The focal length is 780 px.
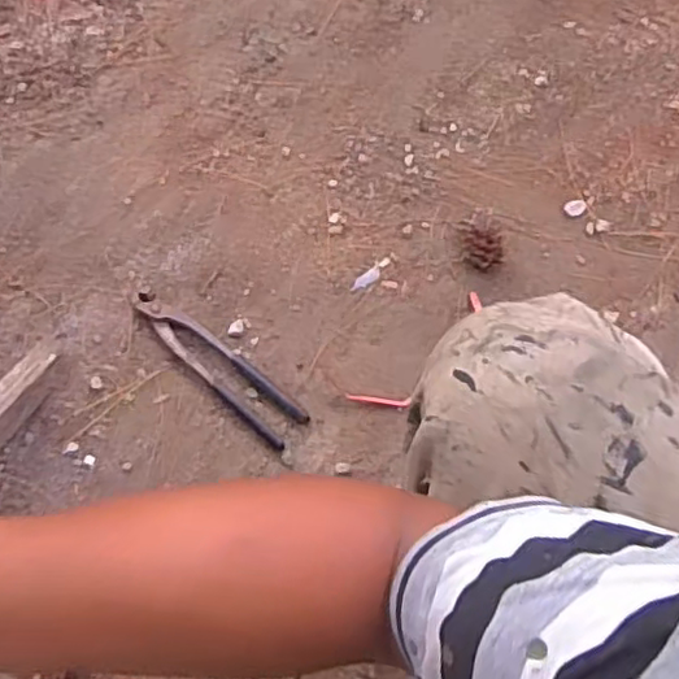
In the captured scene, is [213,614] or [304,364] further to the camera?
[304,364]

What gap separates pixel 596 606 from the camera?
0.829ft

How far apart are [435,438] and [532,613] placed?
14.5 cm

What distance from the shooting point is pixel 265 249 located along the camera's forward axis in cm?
84.5

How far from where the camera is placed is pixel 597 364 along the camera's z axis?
386 millimetres

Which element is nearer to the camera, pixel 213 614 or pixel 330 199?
pixel 213 614

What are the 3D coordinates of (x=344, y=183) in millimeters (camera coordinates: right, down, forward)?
(6, -175, 866)

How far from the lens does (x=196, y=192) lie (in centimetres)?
86.0

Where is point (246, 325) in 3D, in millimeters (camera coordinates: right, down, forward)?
(-99, -15, 818)

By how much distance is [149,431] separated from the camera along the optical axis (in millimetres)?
786

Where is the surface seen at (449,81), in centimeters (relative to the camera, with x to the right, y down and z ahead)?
(13.1, -30.7, 91.7)

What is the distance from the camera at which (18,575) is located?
0.278 meters

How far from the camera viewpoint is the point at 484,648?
0.270 metres

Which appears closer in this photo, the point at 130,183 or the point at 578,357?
the point at 578,357

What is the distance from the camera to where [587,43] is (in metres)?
0.931

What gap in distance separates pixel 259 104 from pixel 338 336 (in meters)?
0.296

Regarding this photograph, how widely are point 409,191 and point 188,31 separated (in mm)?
342

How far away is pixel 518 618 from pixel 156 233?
0.668m

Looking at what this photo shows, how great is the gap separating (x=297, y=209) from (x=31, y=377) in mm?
331

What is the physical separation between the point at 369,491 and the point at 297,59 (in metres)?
0.688

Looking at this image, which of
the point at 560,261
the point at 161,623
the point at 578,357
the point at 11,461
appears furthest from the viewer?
the point at 560,261

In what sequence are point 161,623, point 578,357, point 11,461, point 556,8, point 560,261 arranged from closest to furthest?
point 161,623 → point 578,357 → point 11,461 → point 560,261 → point 556,8

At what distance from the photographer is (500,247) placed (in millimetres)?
815
